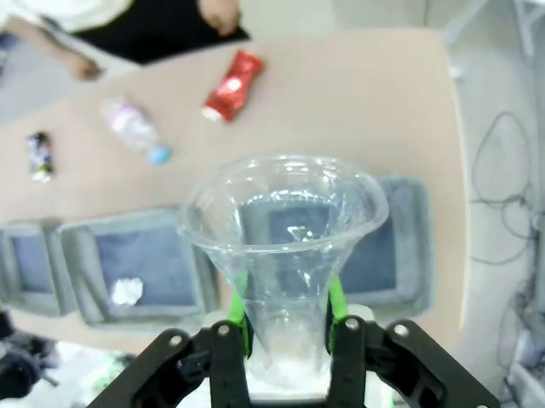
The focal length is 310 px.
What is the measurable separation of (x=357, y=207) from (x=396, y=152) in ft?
1.295

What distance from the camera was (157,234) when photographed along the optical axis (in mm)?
555

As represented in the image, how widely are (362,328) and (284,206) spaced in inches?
2.76

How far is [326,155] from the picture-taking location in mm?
498

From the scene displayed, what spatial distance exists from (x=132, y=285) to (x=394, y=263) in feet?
1.592

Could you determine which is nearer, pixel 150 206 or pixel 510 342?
pixel 150 206

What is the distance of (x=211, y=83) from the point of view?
0.512 meters

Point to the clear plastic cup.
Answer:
(281,230)

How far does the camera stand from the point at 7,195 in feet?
2.077

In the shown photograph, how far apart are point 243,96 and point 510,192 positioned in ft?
4.719

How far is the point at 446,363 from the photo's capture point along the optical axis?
8.0cm

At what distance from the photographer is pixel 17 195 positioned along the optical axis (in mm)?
625

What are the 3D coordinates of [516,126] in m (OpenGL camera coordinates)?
(1.233, 0.437, -1.163)

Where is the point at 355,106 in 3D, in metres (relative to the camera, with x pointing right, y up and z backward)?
(0.141, 0.176, -0.481)

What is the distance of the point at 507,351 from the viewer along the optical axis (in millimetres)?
1285

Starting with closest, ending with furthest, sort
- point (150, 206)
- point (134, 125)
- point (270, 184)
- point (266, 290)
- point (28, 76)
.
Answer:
point (266, 290) < point (270, 184) < point (134, 125) < point (150, 206) < point (28, 76)

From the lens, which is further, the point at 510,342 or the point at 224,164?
the point at 510,342

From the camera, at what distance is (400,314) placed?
448 mm
